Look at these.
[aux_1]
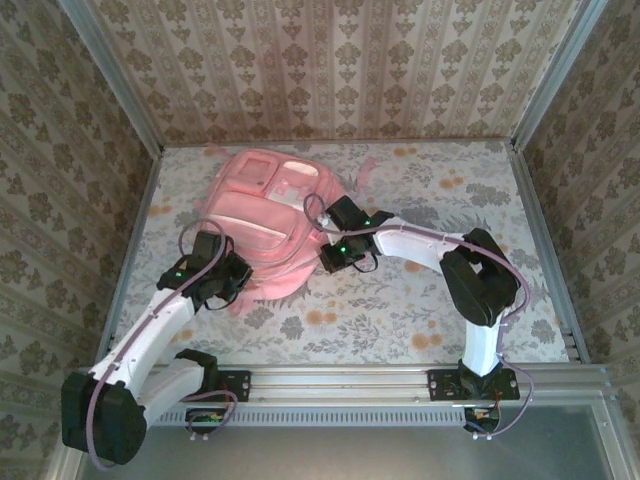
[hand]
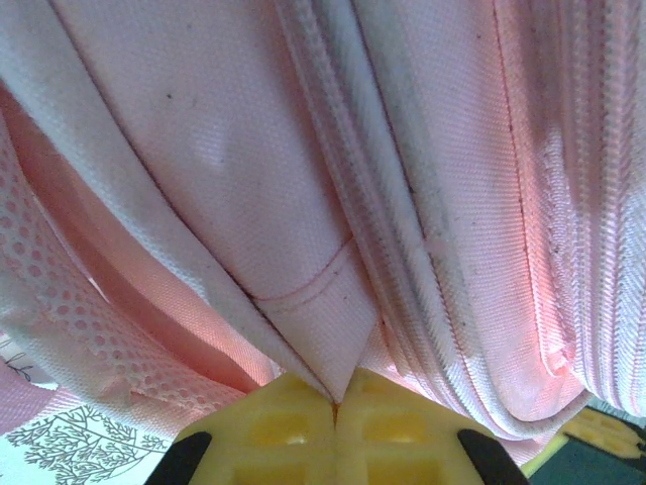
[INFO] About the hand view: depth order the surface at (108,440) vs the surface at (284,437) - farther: The surface at (108,440)
